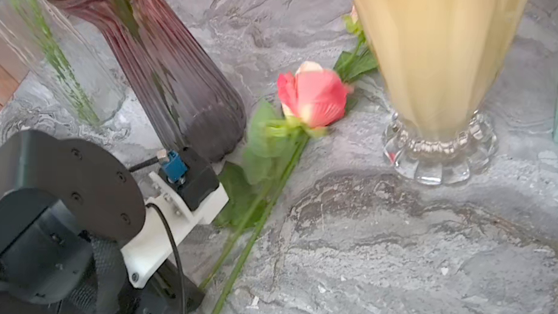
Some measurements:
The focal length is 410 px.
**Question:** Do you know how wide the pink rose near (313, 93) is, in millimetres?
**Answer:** 69 millimetres

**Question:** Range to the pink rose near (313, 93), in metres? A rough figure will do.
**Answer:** 0.38 metres

